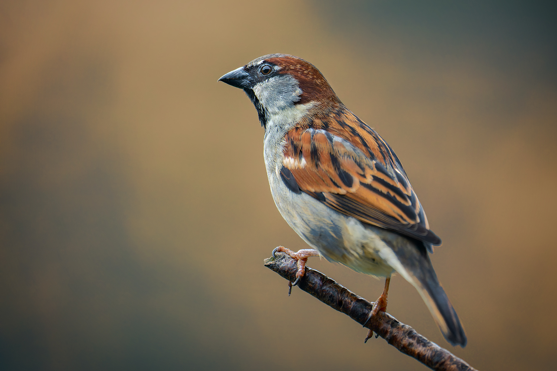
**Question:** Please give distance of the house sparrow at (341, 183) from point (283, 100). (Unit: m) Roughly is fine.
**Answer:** 0.05

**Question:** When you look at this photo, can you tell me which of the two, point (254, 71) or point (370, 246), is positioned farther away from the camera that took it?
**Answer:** point (254, 71)

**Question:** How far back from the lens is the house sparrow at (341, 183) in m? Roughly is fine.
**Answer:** 0.21

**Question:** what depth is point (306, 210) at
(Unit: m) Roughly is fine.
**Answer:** 0.21

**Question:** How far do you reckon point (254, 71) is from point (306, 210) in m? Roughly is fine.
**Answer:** 0.08

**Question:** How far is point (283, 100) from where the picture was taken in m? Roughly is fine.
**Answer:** 0.25

